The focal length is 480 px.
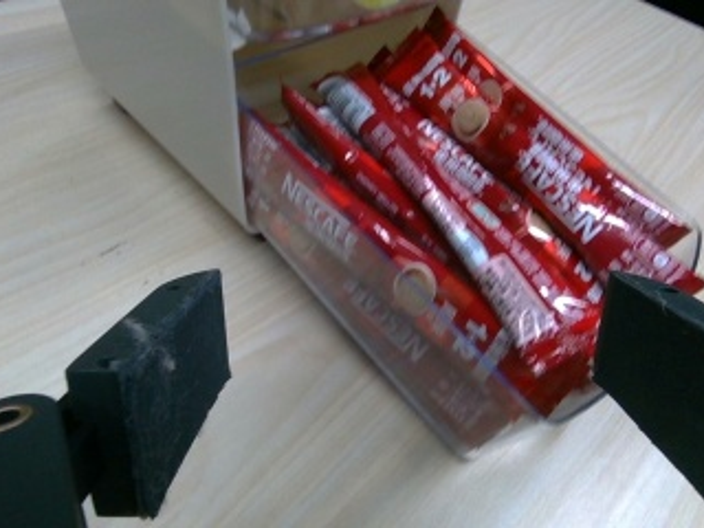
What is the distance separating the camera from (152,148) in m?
0.266

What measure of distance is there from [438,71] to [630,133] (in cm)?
21.6

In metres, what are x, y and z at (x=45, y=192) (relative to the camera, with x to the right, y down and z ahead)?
(-0.151, -0.035, 0.239)

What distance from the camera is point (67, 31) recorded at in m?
0.329

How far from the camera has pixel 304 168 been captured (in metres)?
0.169

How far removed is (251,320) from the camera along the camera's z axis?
8.13 inches

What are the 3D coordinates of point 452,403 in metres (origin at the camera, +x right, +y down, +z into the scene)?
(0.035, 0.049, 0.166)

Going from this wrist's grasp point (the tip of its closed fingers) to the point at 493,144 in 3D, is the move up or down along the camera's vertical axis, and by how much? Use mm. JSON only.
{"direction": "up", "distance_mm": 53}

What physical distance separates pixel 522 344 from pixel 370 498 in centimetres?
8.3

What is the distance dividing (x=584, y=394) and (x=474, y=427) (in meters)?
0.043

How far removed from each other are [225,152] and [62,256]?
94 millimetres

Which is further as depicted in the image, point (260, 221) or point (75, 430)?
point (260, 221)

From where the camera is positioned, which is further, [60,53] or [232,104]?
[60,53]

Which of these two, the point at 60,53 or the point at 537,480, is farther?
the point at 60,53

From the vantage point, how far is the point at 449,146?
0.616 feet

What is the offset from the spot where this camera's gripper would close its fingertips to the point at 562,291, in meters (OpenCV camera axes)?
(0.047, 0.000, 0.022)

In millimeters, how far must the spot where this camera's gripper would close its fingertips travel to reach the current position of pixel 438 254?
45

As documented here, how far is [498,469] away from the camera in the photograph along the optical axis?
6.98 inches

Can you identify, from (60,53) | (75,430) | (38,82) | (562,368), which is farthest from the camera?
(60,53)

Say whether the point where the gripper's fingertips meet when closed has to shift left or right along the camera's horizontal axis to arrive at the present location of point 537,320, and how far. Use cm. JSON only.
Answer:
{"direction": "right", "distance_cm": 3.7}

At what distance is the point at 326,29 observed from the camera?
0.541 ft

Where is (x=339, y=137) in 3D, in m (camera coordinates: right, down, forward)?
(-0.004, -0.046, 0.174)

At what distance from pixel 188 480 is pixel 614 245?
166mm

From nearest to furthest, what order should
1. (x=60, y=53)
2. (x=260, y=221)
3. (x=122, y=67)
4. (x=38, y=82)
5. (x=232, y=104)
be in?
(x=232, y=104)
(x=260, y=221)
(x=122, y=67)
(x=38, y=82)
(x=60, y=53)

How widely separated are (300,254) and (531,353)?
0.097 meters

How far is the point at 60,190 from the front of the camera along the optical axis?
24.1 centimetres

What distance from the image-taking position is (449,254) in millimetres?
152
